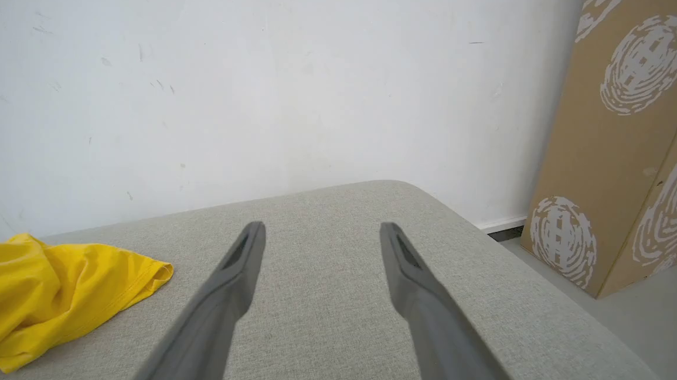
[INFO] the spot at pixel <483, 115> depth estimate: 0.721 metres
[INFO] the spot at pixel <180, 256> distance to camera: 0.344 metres
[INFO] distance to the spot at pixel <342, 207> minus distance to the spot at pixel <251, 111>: -0.123 metres
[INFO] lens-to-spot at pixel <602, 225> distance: 0.654 metres
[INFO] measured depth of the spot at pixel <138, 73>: 0.498 metres
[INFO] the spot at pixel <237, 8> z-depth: 0.498 metres
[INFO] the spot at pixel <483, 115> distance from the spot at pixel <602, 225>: 0.358 metres
